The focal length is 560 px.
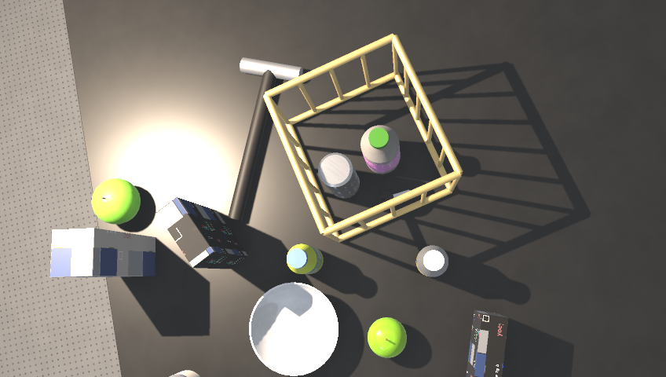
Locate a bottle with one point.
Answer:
[381, 148]

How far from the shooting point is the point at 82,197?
179.2cm

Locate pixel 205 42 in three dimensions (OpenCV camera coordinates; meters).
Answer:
(-0.239, -0.273, 1.051)

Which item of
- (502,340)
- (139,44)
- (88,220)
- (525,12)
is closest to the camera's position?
(502,340)

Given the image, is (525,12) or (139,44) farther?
(139,44)

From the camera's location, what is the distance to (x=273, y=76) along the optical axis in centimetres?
100.1

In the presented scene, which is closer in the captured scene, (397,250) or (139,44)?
(397,250)

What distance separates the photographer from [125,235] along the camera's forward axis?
897 millimetres

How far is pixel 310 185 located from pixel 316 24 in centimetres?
32.6

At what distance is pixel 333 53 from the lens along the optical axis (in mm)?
1015

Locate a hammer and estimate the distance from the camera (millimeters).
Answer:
(257, 126), 986 millimeters

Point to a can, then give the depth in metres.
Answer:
(338,175), 0.842 metres

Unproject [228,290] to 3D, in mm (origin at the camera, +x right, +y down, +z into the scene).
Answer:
(-180, 176, 974)

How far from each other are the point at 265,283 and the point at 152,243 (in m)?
0.21

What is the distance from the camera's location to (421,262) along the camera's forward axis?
0.84 m

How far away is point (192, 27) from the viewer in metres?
1.06

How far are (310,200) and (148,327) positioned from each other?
410mm

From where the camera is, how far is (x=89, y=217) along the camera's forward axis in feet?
5.83

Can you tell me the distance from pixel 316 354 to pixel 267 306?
0.11m

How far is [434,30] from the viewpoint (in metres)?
1.00
